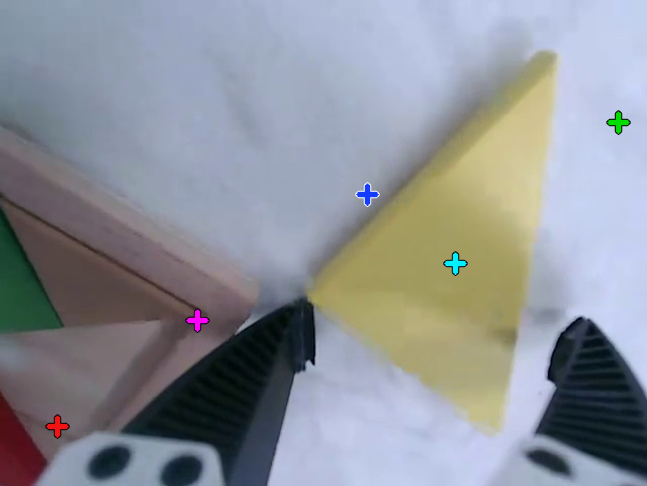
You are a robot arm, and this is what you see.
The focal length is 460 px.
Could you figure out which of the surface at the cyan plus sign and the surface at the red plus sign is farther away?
The surface at the red plus sign.
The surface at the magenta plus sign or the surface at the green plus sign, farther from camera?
The surface at the magenta plus sign.
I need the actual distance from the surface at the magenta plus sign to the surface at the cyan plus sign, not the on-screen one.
Approximately 2.8 in.
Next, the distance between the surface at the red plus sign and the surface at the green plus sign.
Approximately 7.2 in.
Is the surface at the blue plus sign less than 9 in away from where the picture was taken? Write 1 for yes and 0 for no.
1
